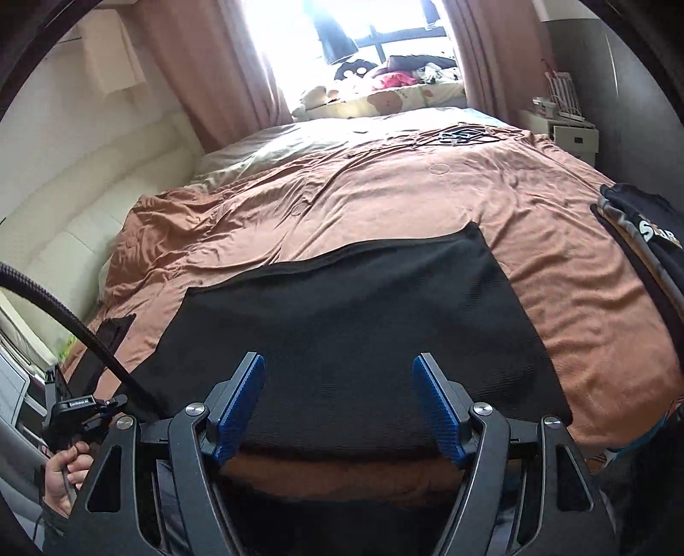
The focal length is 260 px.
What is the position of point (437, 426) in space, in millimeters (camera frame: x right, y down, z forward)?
(34, 48, 81)

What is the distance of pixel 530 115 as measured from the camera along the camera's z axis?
984 millimetres

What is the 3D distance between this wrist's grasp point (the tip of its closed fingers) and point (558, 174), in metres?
0.728

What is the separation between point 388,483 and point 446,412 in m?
0.178

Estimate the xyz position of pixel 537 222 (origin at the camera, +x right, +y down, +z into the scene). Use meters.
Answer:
(0.352, -0.118, 0.379)

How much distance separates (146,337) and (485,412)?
2.138 ft

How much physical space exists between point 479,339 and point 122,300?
98.0 cm

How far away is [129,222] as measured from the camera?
0.819 metres

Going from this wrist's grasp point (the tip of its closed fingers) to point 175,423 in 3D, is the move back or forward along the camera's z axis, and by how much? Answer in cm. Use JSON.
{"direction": "back", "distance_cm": 6.6}

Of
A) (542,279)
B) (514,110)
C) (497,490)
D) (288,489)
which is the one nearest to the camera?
(497,490)

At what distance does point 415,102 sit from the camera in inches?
54.06

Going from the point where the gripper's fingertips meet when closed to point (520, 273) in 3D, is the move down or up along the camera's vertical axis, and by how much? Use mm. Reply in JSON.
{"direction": "up", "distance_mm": 57}

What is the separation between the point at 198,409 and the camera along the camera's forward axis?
0.233 ft

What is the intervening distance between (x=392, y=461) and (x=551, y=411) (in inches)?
6.09

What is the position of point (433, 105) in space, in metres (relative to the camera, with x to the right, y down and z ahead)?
(0.591, -1.167, 1.355)

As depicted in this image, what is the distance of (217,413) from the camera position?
2.82 inches

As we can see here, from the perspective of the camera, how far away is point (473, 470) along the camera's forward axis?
0.050 m

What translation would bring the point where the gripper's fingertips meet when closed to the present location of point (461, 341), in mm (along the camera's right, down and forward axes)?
(125, 19, 130)

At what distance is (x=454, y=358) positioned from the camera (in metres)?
0.248

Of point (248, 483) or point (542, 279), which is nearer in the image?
point (248, 483)

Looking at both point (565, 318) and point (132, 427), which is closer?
point (132, 427)

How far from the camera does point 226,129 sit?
4.607 ft

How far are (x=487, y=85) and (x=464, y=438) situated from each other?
6.199 feet

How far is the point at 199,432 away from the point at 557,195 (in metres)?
0.667

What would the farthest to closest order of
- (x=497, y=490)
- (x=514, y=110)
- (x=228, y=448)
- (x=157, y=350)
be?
(x=514, y=110)
(x=157, y=350)
(x=228, y=448)
(x=497, y=490)

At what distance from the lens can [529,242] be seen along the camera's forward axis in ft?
1.163

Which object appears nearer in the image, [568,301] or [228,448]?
[228,448]
